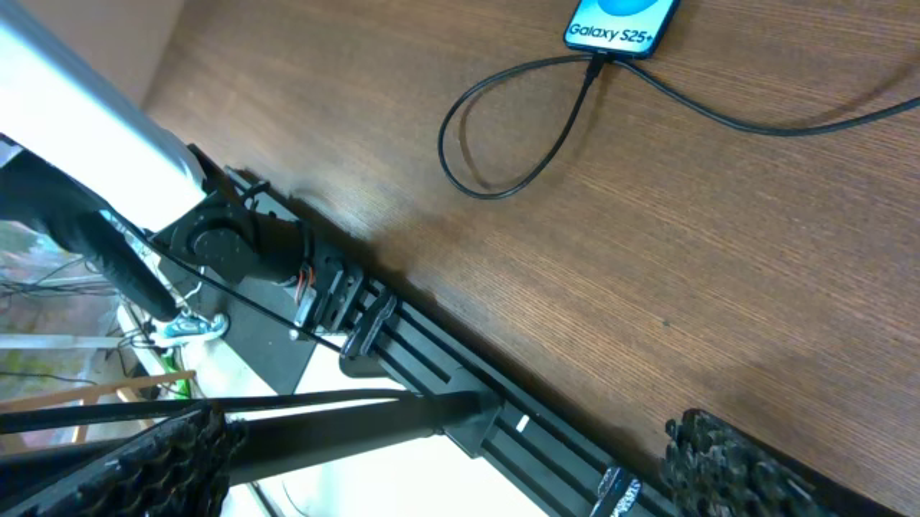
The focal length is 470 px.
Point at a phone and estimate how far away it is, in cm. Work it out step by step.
Location: (618, 28)
Endpoints: (567, 29), (664, 29)
Span in the image = 664 - 567 = 97 px
Physical span: about 7.4 cm
Distance from the camera = focal length * physical span / span in the image = 470 * 7.4 / 97 = 35.9 cm
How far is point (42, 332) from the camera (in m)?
2.107
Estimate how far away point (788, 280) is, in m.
0.276
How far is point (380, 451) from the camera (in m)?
0.415
